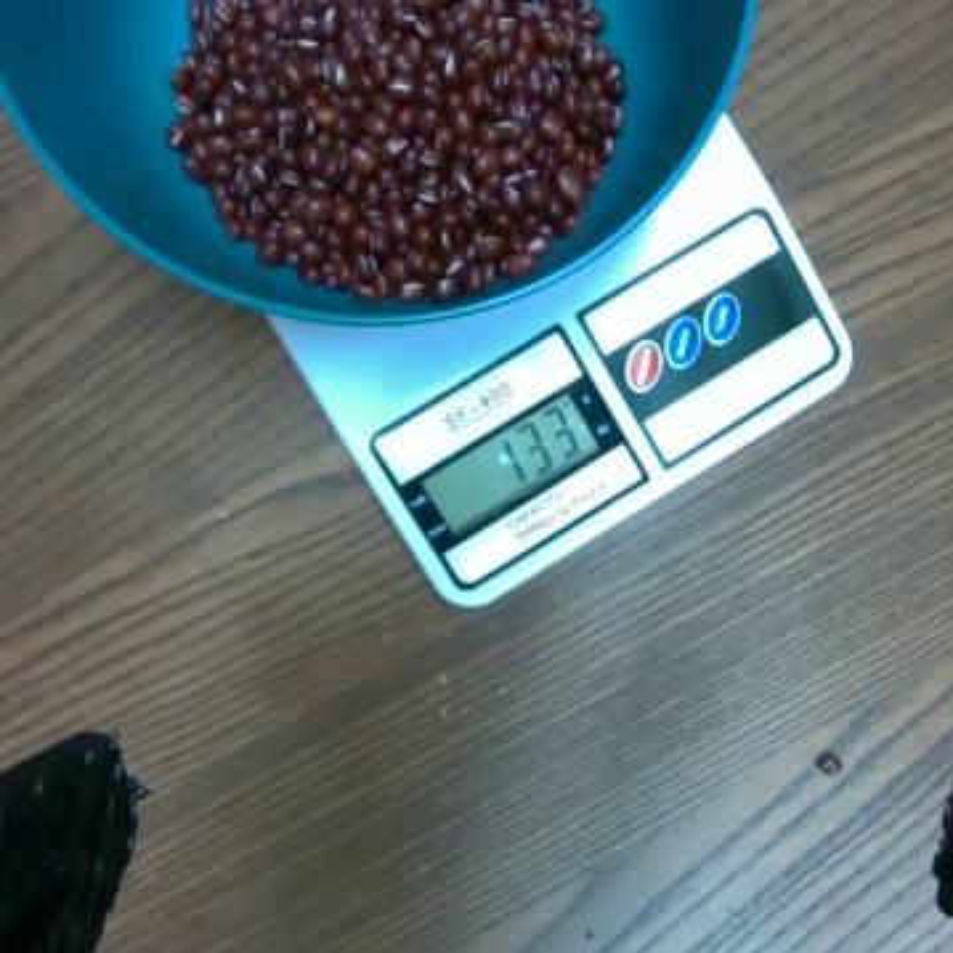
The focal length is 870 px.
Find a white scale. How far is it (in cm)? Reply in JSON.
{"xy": [537, 412], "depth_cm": 26.4}
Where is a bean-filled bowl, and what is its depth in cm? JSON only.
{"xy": [372, 160], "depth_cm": 21.9}
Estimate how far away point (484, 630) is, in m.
0.28
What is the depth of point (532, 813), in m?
0.28
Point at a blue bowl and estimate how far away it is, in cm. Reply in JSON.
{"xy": [78, 54], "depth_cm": 20.5}
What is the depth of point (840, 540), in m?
0.29
